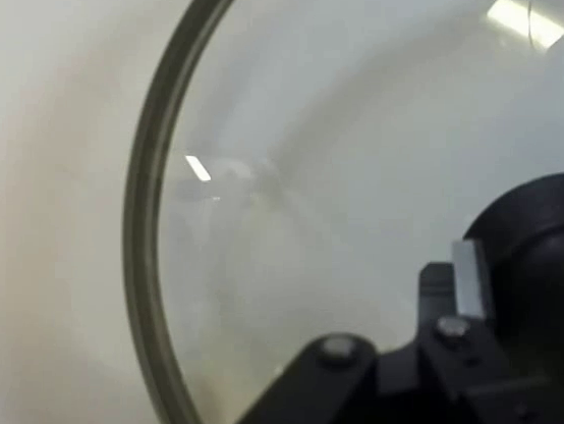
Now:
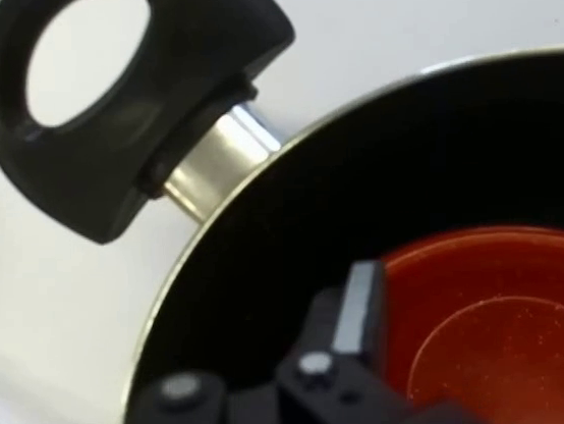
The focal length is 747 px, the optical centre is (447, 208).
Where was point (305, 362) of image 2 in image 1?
on the gripper
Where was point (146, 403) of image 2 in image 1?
on the gripper
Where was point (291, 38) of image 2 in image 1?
out of view
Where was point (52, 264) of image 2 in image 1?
out of view
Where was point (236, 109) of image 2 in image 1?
out of view
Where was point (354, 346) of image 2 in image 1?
on the gripper
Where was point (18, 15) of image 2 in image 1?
out of view
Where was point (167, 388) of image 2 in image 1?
on the gripper
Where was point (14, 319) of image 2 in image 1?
out of view
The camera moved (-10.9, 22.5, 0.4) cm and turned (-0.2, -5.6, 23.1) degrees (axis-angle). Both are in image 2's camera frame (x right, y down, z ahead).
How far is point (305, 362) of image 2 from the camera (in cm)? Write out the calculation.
Match in image 1: it moves with the camera, so can't triangulate
Estimated depth ≈ 11.4 cm
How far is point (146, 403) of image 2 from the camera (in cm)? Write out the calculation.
Match in image 1: it moves with the camera, so can't triangulate
Estimated depth ≈ 10.4 cm
